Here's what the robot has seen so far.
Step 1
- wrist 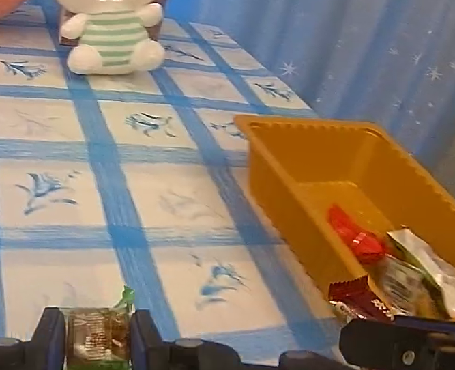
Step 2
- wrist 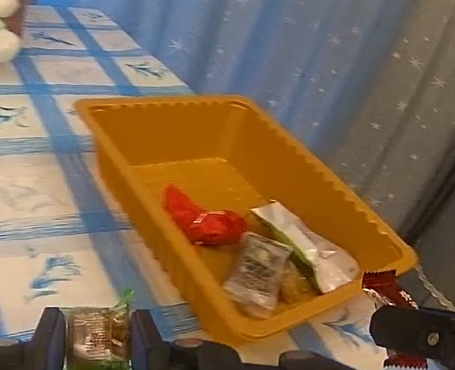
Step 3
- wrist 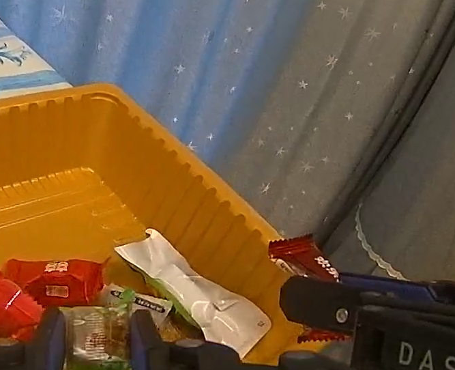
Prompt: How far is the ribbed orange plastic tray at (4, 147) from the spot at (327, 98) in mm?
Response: About 959 mm.

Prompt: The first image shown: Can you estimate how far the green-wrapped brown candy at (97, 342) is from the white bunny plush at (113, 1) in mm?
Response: About 514 mm.

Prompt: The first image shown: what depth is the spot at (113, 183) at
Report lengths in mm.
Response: About 452 mm.

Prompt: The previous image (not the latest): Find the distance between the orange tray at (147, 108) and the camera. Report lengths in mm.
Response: About 499 mm.

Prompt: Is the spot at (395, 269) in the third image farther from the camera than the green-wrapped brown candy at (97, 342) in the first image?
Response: Yes.

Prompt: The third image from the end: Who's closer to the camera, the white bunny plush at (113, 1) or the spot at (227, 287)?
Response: The spot at (227, 287).

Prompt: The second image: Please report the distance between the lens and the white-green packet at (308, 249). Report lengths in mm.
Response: About 467 mm.

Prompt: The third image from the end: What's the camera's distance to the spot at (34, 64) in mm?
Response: About 586 mm.

